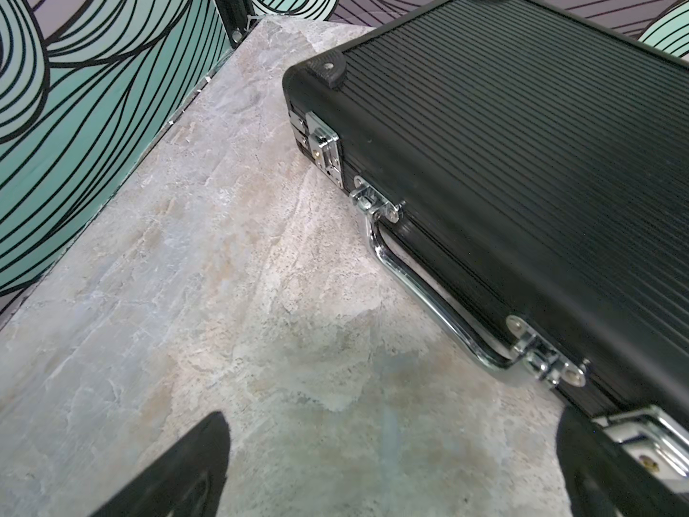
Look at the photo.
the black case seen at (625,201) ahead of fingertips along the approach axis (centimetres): 8
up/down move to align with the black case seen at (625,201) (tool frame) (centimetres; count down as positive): -3
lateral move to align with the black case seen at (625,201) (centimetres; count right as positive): +11
